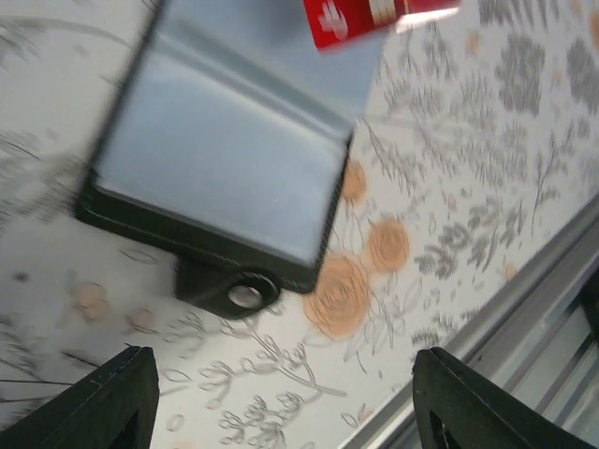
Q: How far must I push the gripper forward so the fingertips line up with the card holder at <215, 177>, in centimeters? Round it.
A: About 8cm, forward only.
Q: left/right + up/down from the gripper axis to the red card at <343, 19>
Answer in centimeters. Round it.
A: You'd move 2cm to the right and 8cm up.
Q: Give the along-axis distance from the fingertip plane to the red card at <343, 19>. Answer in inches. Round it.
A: The red card at <343, 19> is 4in ahead.
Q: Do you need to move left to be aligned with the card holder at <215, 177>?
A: yes
